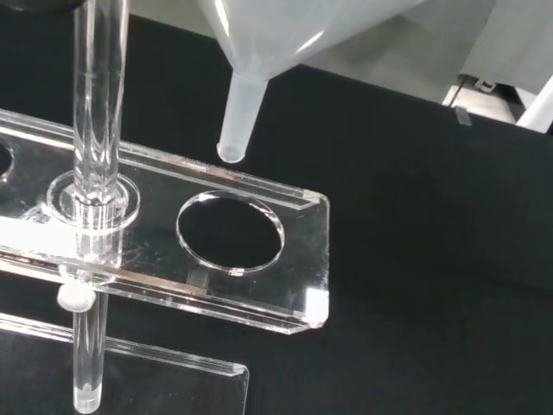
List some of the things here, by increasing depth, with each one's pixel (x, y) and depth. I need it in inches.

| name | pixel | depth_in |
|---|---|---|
| clear glass tube | [101, 26] | 6.4 |
| clear glass tube | [101, 244] | 7.8 |
| clear acrylic rack | [86, 211] | 8.1 |

